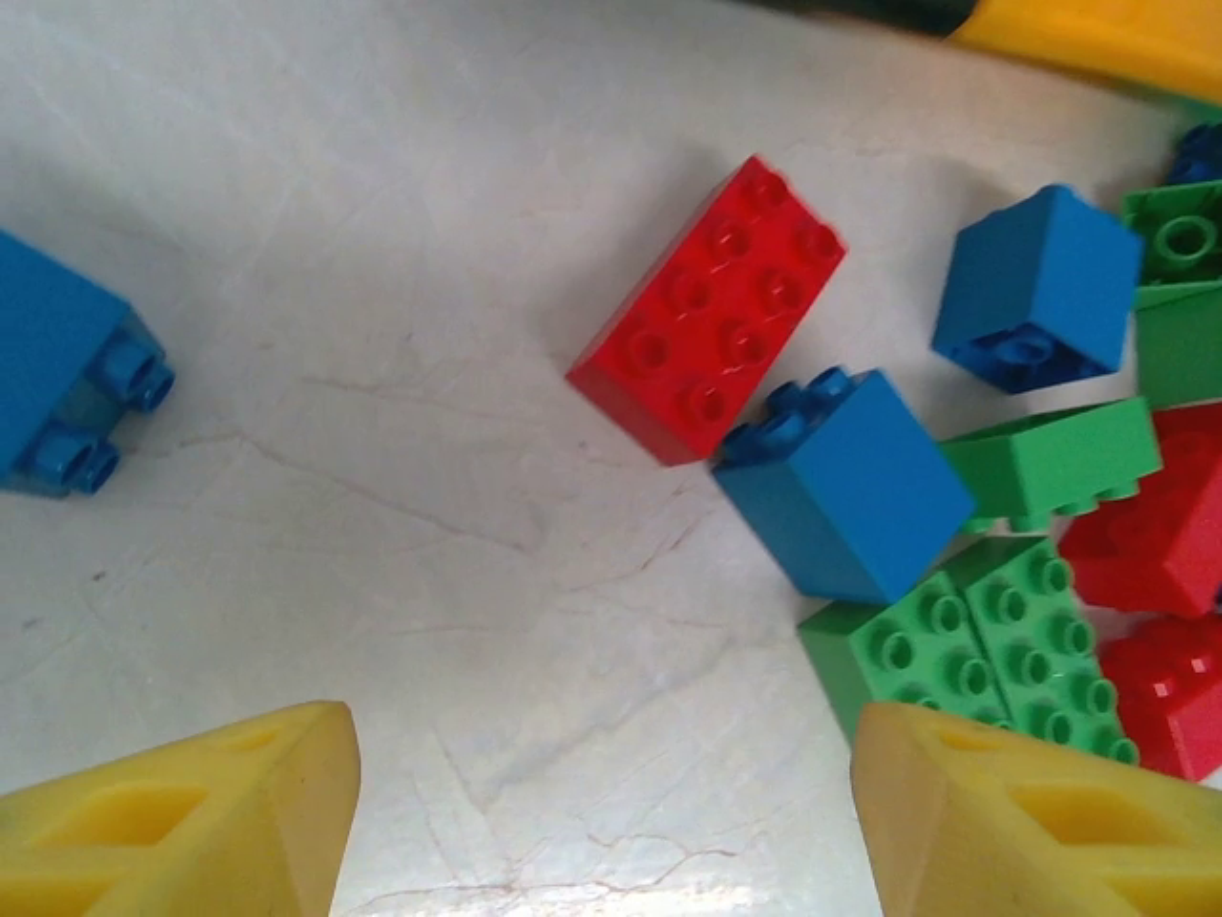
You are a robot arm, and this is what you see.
After swapping the blue lego seen at (x=842, y=482) with the small blue brick seen at (x=1041, y=285), is the blue lego seen at (x=842, y=482) on the right or left side of the small blue brick seen at (x=1041, y=285), as seen by the camera?
Answer: Right
From the camera's angle, does the red lego seen at (x=684, y=352) head right if it's pushed away from the small blue brick seen at (x=1041, y=285)?
Answer: No
If arms enter from the left and right edges of the photo and the nearer arm always does the grasp, should the right arm take the blue lego seen at (x=842, y=482)?
Answer: Yes
